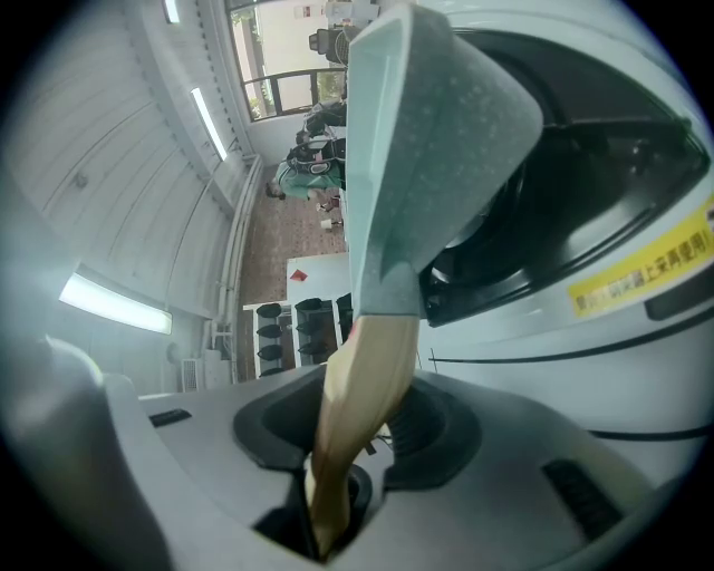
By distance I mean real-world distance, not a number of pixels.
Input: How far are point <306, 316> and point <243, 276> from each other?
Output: Around 1.509 m.
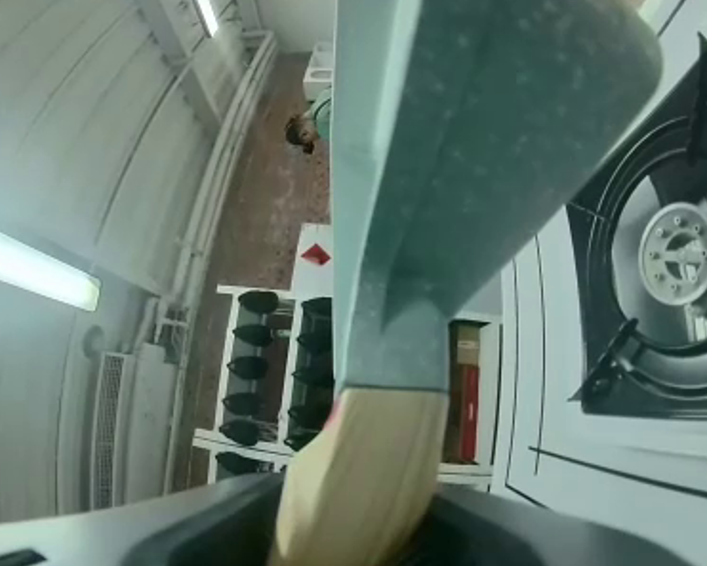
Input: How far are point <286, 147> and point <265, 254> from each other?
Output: Around 1.297 m.
